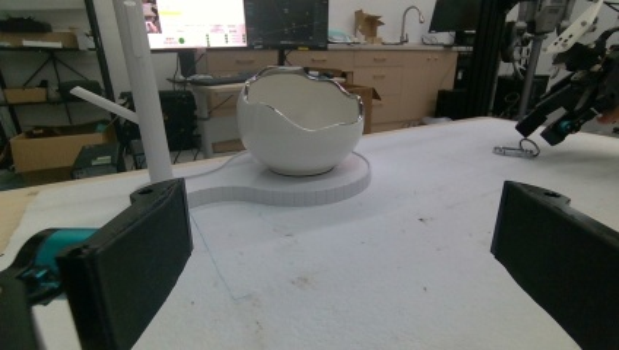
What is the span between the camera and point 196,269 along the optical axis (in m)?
0.213

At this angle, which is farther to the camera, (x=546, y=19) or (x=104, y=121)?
(x=546, y=19)

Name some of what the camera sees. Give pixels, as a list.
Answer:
- white bowl (301,121)

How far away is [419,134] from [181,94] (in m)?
2.047

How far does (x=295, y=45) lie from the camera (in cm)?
190.6

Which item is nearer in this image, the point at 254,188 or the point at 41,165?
the point at 254,188

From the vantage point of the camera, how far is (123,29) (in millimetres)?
241

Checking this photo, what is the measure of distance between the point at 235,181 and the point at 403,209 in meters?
0.166

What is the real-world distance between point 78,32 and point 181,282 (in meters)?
2.820

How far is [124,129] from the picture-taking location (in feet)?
8.221

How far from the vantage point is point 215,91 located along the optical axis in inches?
53.50

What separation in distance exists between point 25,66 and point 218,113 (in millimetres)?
1645

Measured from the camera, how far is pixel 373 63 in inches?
115.09

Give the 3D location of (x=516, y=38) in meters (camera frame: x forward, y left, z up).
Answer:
(3.093, -2.031, 1.346)

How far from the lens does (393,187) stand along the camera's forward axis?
0.340m

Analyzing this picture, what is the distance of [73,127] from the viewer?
7.015 feet

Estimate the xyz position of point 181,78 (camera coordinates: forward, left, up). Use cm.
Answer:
(168.1, 68.1, 51.8)

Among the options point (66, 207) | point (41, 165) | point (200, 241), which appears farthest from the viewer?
point (41, 165)
